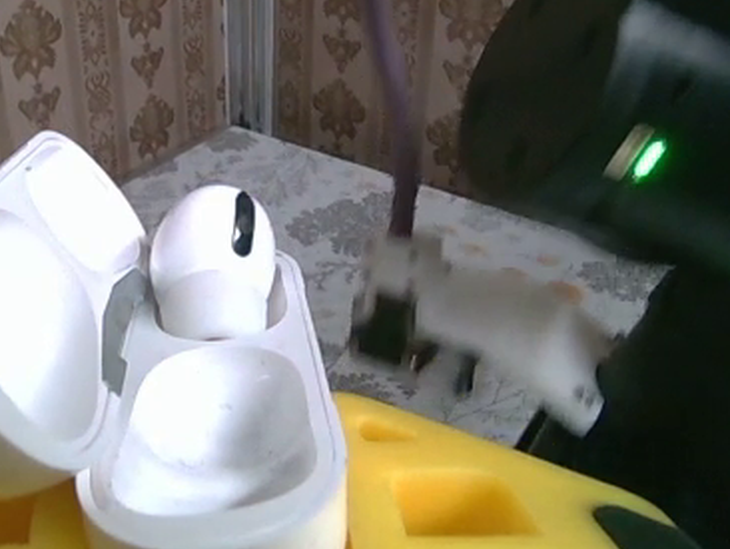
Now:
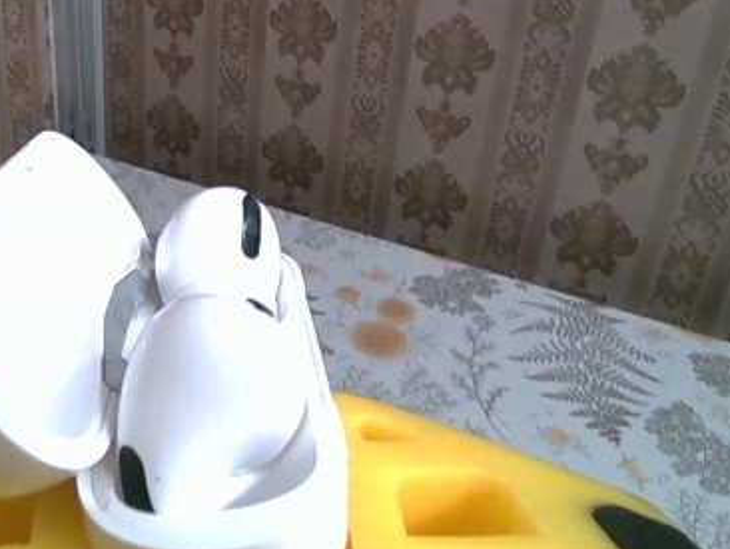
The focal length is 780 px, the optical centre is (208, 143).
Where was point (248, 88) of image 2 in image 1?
[415, 73]
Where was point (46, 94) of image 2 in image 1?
[219, 78]
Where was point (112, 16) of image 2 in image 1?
[283, 4]
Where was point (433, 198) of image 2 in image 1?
hidden
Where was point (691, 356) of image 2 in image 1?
out of view
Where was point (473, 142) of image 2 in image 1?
hidden
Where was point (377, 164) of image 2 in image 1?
hidden
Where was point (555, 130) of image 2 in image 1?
out of view
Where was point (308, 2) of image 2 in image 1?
out of view
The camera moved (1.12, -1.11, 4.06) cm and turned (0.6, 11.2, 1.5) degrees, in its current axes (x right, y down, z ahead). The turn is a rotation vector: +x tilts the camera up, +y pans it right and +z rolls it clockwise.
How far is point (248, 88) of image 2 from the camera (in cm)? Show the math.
Match in image 1: (415, 73)
Lens distortion: small
Without the rotation = (415, 73) rotated by (-0.6, -11.2, -1.5) degrees = (256, 80)
Disparity in x = 256 - 248 = 8 px, too small to triangulate
Depth by eye: about 78.0 cm
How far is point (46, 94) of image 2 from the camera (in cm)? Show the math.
Match in image 1: (219, 78)
Lens distortion: small
Without the rotation = (219, 78) rotated by (-0.6, -11.2, -1.5) degrees = (63, 87)
Disparity in x = 63 - 46 = 17 px
Pixels from centre = 63 - 208 = -145 px
Depth = (focal length * move right - pixels from centre * move ahead) / disparity = (780 * 1.12 - (-145) * 4.06) / 17 = (873.6 - (-588.7)) / 17 = 1462.3 / 17 = 86.0 cm
